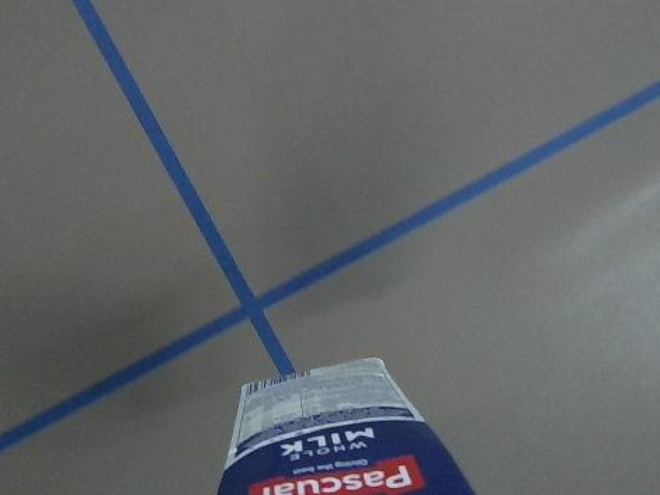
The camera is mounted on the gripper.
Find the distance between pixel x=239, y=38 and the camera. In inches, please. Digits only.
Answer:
16.5
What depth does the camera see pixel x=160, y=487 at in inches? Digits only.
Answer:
16.5
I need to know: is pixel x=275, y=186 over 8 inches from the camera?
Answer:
yes
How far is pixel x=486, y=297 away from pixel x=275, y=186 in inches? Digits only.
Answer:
6.4
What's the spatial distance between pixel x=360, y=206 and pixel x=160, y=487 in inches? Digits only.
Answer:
8.9
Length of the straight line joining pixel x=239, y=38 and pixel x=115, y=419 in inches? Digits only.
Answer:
10.2
